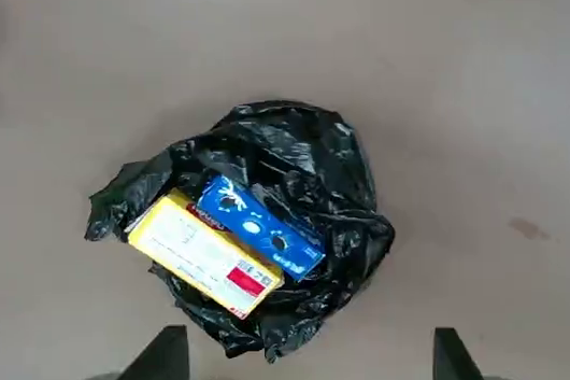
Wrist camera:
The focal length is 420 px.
The sideways correction needed to align the end effector with the black bag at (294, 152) is 0.04 m to the left.
Distance from the claw tips to the blue box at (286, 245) is estimated at 0.41 m.
The gripper, to aim squarely at the black bag, must move in the image up.
